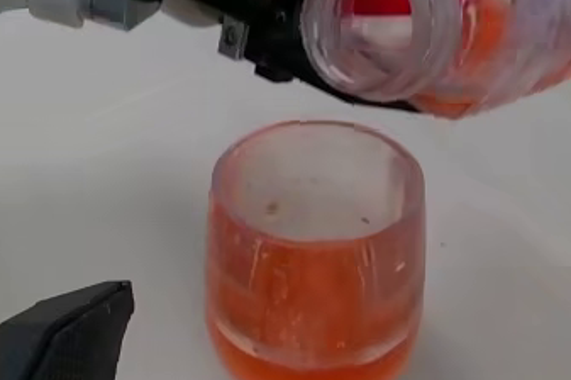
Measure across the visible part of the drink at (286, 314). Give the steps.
Real size ≈ 6.2 cm
Endpoints: (208, 307), (415, 327)
Size in pixels = √((415 - 208)² + (327 - 307)²) = 208 px
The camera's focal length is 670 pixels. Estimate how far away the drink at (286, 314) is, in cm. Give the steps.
Distance = focal length · real size / size in pixels = 670 · 6.2 / 208 = 20.0 cm
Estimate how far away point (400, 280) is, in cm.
18.9
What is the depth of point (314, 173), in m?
0.20
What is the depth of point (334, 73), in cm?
18.1
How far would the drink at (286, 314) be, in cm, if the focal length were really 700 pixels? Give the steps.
Distance = focal length · real size / size in pixels = 700 · 6.2 / 208 = 20.9 cm
